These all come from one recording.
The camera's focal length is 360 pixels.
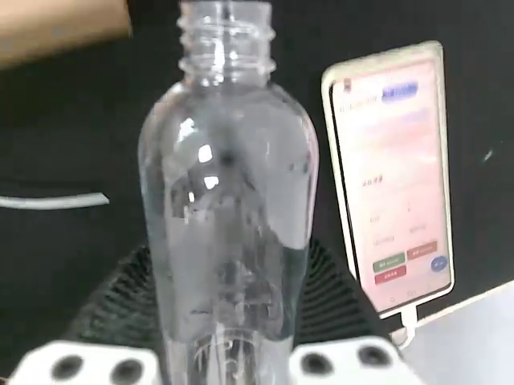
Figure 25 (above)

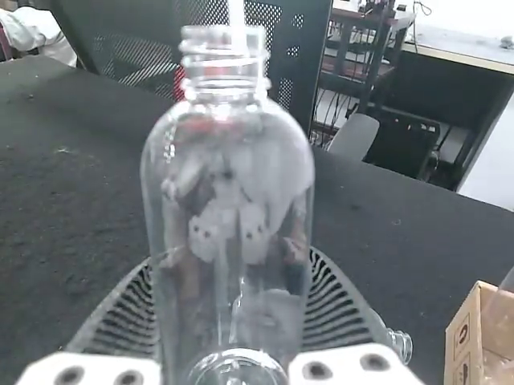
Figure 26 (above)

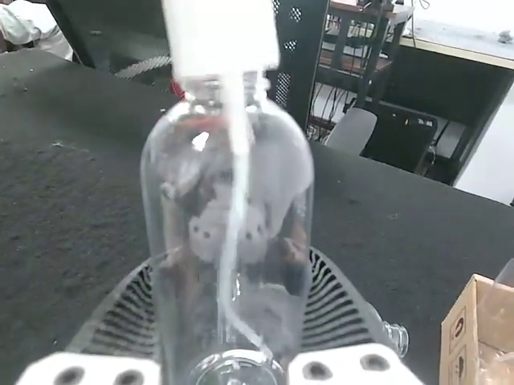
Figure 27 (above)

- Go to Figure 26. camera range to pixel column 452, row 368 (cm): 21
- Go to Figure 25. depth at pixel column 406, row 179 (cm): 24
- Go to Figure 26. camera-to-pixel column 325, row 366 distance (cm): 9
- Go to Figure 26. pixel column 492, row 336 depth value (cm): 23
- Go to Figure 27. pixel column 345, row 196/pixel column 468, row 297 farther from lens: pixel column 345, row 196
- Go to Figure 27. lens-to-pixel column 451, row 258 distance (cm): 30
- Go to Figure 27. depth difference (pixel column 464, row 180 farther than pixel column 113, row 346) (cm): 161
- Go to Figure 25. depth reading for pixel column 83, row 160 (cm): 19
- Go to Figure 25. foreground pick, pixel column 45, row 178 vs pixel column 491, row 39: pixel column 45, row 178
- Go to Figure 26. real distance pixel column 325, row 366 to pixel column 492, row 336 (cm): 20
